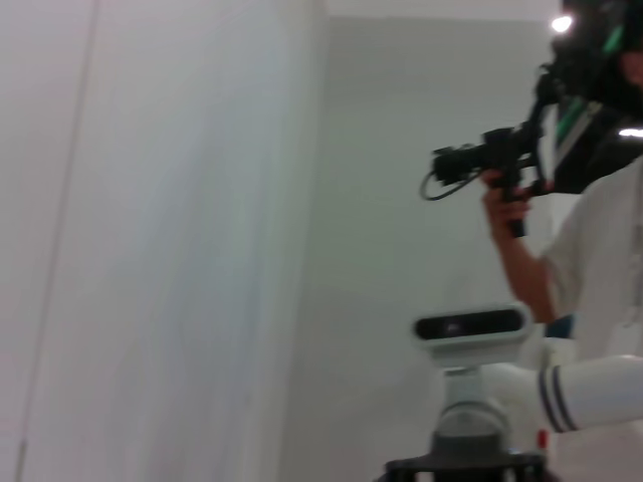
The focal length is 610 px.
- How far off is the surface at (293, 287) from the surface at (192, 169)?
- approx. 0.73 meters
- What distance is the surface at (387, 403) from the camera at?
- approx. 1.64 meters
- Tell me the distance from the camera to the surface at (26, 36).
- approx. 0.57 meters
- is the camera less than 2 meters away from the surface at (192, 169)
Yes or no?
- yes
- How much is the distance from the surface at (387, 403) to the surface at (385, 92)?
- approx. 0.87 meters
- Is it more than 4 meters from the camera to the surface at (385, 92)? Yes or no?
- no
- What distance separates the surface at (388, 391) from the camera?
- approx. 1.65 meters
